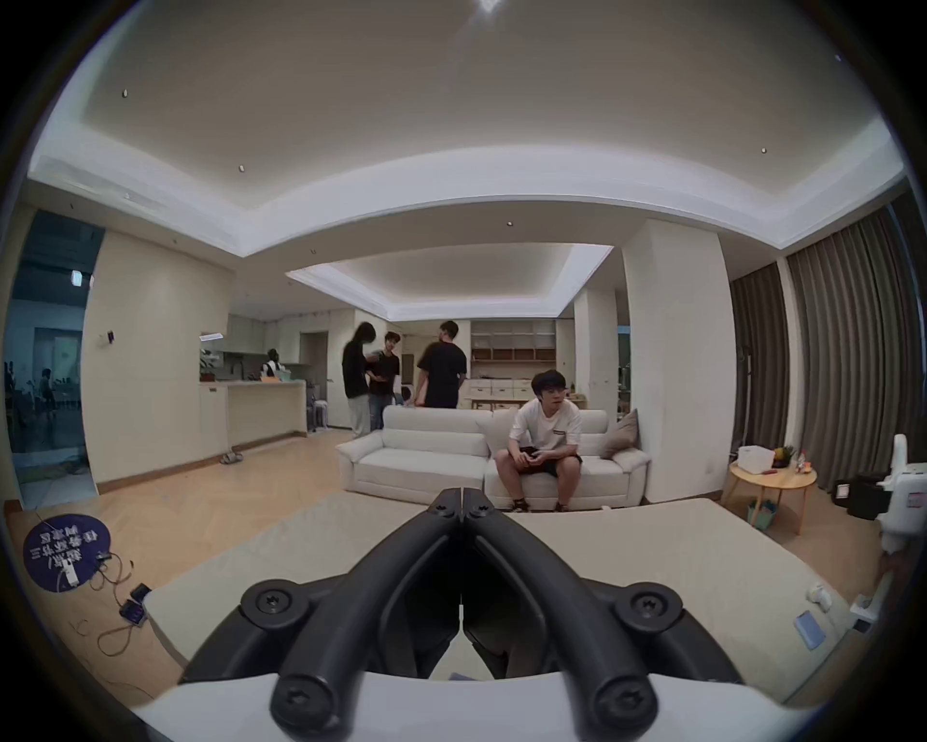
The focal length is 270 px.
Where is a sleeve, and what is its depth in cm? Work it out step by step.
Location: (574, 429)
Edge pixels: (572, 445), (576, 407)
Span in the image = √((576 - 572)² + (445 - 407)²) = 38 px
Real span ≈ 26.6 cm
Depth = focal length × real span / span in the image = 270 × 26.6 / 38 = 189.0 cm
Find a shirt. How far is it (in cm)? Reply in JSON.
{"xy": [539, 431], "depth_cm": 195.8}
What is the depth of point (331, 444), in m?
3.930
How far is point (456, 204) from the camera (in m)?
1.829
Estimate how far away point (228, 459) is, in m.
2.384
